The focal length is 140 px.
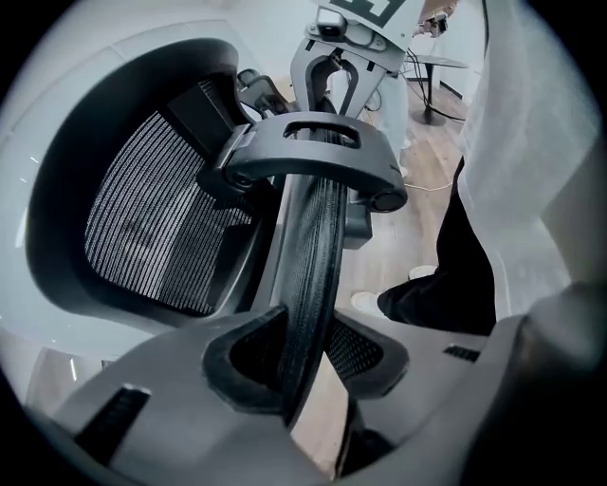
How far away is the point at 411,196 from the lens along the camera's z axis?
0.866m

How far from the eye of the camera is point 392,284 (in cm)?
73.5

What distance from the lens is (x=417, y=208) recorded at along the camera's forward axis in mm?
823

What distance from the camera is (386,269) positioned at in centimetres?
77.8

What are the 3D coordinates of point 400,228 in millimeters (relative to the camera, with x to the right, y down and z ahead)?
(624, -87, 826)

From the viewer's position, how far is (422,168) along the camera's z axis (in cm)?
89.9

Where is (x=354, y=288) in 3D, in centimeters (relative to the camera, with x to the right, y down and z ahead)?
(29.8, 27.9, 81.0)

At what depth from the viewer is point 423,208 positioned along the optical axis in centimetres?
80.6

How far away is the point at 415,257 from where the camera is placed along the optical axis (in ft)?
2.402

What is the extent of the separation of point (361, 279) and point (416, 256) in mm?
368

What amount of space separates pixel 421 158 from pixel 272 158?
1483 millimetres

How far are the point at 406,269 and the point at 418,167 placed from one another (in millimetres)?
862

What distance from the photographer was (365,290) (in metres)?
0.781

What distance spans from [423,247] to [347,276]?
513 millimetres

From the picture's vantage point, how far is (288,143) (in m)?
0.109

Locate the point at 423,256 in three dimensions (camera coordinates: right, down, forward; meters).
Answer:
(0.716, 0.092, 0.715)
